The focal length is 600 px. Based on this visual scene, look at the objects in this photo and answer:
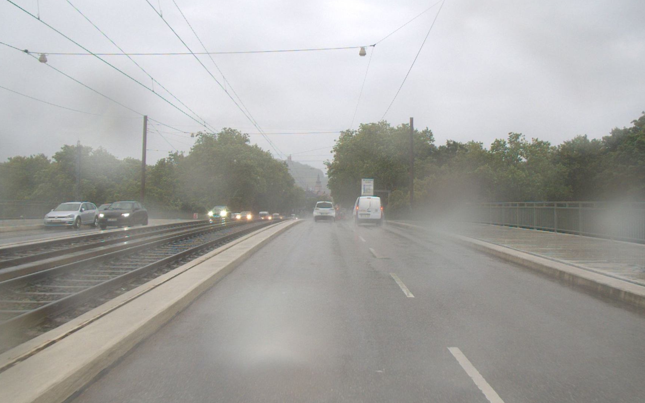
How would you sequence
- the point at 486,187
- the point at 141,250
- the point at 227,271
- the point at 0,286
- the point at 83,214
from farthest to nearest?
the point at 486,187 → the point at 83,214 → the point at 141,250 → the point at 227,271 → the point at 0,286

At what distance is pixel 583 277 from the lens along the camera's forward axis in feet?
35.6

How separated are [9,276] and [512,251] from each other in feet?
38.1

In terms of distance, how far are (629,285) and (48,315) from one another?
8489 millimetres

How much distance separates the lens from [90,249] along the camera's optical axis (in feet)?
53.3

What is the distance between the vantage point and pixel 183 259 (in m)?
13.9

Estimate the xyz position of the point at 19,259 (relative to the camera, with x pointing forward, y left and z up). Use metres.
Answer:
(14.26, 7.07, -1.29)

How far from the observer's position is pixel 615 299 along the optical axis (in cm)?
959

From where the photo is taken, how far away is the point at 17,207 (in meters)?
40.2

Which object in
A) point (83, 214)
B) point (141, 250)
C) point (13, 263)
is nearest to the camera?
point (13, 263)

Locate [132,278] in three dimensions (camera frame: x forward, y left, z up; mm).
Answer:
(10305, 3210, -1237)

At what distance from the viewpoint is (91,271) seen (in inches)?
467

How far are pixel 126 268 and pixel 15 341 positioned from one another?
6.28 meters

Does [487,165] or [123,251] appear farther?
[487,165]

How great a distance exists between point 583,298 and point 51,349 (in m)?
7.68

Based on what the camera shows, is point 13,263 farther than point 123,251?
No

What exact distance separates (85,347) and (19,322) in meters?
1.72

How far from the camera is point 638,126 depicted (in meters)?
71.7

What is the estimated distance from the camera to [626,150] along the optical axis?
60.9 metres

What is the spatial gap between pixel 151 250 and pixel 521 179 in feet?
216

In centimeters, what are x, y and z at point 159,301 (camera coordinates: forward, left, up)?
(771, 207, -120)

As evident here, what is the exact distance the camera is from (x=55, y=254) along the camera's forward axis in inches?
563
